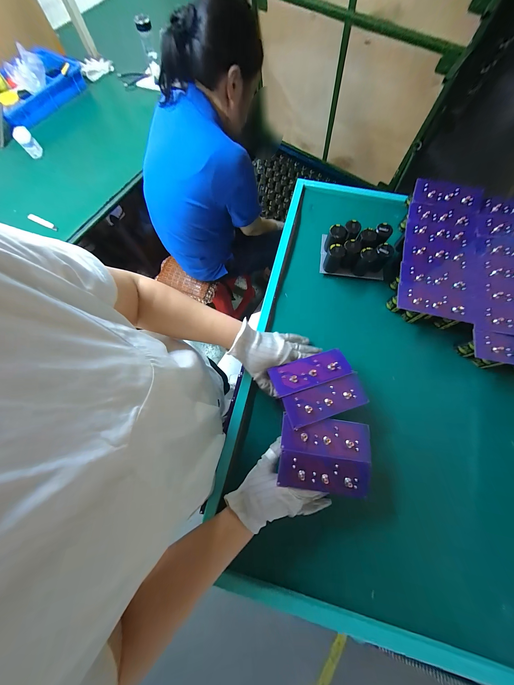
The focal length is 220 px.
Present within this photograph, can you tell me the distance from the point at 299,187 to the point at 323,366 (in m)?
0.487

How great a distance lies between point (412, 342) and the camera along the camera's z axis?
479 millimetres

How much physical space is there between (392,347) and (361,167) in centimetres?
123.3

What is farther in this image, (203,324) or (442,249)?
(442,249)

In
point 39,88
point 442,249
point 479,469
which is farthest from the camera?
point 39,88

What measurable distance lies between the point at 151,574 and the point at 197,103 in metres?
0.999

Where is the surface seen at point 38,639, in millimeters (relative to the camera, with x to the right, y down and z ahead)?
(-123, 168, 122)

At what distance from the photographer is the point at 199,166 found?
1.907ft

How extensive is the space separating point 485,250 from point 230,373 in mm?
1175

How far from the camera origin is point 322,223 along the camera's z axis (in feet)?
1.782

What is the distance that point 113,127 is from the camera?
110.3 cm

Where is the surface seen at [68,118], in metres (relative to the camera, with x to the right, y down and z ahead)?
(-0.935, -1.111, 1.072)

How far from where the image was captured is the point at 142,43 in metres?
1.034

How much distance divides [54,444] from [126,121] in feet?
5.345

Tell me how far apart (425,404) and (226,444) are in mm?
418

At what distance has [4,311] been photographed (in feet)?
0.472

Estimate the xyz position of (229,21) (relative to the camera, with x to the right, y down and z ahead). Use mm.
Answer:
(-61, -717, 482)

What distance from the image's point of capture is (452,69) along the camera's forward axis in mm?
703

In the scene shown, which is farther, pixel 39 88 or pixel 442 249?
pixel 39 88

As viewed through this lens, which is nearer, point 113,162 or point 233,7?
point 233,7

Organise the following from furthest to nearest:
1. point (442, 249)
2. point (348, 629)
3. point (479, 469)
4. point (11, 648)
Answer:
point (442, 249), point (479, 469), point (348, 629), point (11, 648)

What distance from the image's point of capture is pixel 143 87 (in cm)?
113.0

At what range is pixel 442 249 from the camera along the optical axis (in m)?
0.452
